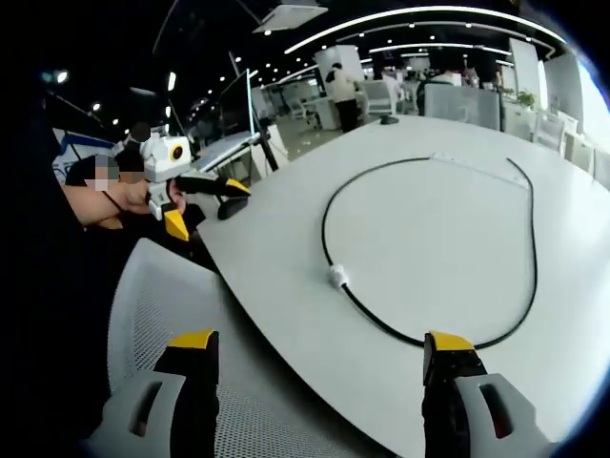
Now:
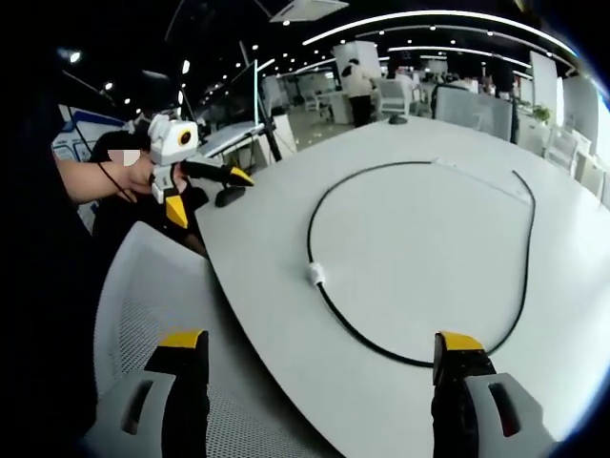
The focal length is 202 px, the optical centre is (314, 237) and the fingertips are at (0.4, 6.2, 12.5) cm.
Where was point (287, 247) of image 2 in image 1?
[301, 253]
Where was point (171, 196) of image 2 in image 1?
[169, 210]
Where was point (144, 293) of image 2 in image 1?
[154, 302]
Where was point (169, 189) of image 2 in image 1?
[166, 204]
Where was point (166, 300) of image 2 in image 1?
[176, 309]
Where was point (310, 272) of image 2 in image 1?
[332, 274]
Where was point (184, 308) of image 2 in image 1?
[196, 316]
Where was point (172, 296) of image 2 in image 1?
[182, 305]
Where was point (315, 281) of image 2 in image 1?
[339, 283]
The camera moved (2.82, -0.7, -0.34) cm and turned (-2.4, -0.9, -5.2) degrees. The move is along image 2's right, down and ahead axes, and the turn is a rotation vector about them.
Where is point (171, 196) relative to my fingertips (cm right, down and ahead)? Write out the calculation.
Match in image 1: (169, 210)
Lens distortion: too large to triangulate
Depth ~ 21.2 cm
Right of the camera ~ -18.7 cm
Down from the camera ~ -5.5 cm
Offset = (right, down, depth) - fingertips = (-18.7, -5.5, 21.2) - (0.4, 6.2, 12.5) = (-19.1, -11.7, 8.7) cm
Between the fingers? no
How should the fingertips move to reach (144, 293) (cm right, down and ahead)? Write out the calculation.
Match in image 1: (154, 302)
Lens distortion: too large to triangulate
Depth ~ 19.9 cm
Right of the camera ~ -23.7 cm
Down from the camera ~ 7.8 cm
Offset = (right, down, depth) - fingertips = (-23.7, 7.8, 19.9) - (0.4, 6.2, 12.5) = (-24.1, 1.6, 7.4) cm
Between the fingers? no
